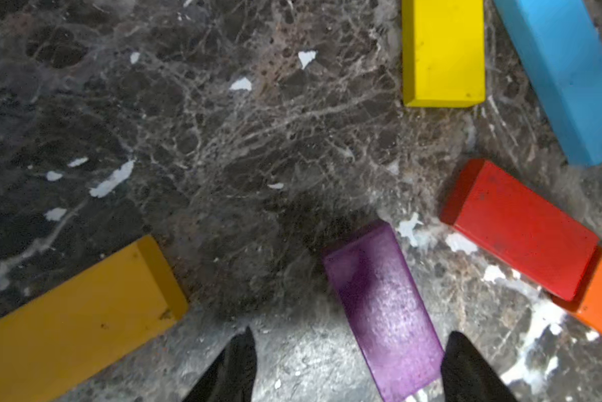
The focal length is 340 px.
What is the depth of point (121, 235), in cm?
12.7
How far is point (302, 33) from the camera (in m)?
0.141
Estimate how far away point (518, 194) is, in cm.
13.9
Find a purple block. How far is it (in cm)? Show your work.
Location: (383, 313)
Endpoints: (352, 237), (421, 388)
Apparent size = √((421 − 352)² + (388 − 237)²) = 166 px
Physical size ≈ 6.1 cm
Distance = focal length × physical size ÷ apparent size = 340 × 6.1 ÷ 166 = 12.5 cm
